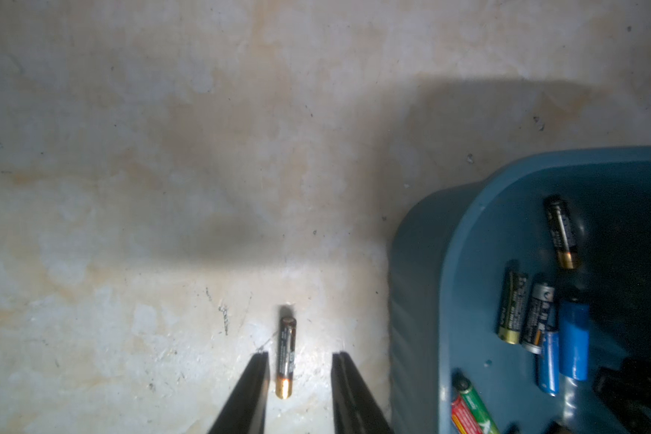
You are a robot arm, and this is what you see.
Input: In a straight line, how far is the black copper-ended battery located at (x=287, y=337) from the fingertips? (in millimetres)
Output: 51
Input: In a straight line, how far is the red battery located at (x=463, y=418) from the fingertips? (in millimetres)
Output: 124
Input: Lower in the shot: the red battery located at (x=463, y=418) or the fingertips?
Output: the red battery located at (x=463, y=418)
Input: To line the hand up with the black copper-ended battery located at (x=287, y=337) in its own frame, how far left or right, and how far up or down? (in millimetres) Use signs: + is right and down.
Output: [-11, 32]
